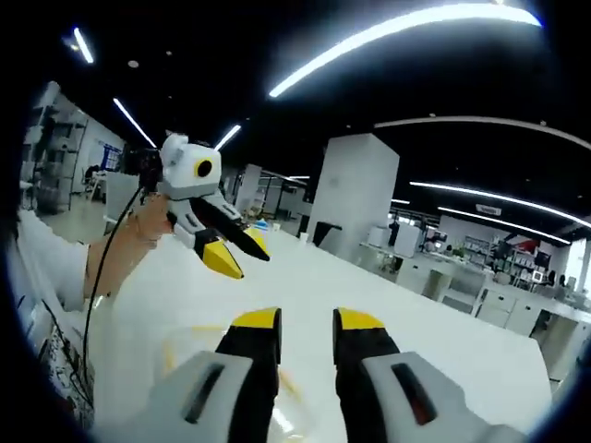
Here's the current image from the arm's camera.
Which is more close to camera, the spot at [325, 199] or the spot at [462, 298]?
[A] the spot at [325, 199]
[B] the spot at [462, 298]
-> B
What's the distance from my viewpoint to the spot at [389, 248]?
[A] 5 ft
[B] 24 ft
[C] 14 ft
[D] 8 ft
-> D
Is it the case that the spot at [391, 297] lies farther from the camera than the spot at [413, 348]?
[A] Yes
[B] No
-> A
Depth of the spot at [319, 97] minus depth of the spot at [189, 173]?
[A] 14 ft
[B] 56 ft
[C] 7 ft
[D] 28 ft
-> C
